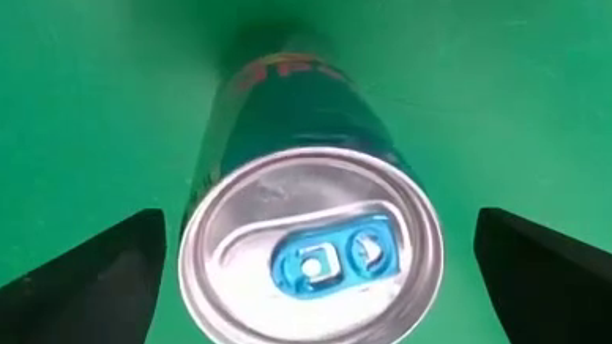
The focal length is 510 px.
> Which is closer to where the photo was taken from, the tall blue-and-silver can near column 311, row 262 or the spot at column 172, row 235?
a) the spot at column 172, row 235
b) the tall blue-and-silver can near column 311, row 262
b
> Give me the direct distance from the spot at column 429, row 145 to the tall blue-and-silver can near column 311, row 262.
a) 9.8 cm
b) 15.6 cm
b
> What's the length of the vector from the spot at column 368, row 32 to the spot at column 453, row 246?
a) 37.0 cm
b) 11.9 cm
c) 21.0 cm
b
> Need depth of the spot at column 559, row 239 from the camera.
a) 15.1 cm
b) 9.3 cm
b
> what is distance between the spot at column 466, row 125 and the spot at column 275, row 172
a) 29.0 cm
b) 16.5 cm
b
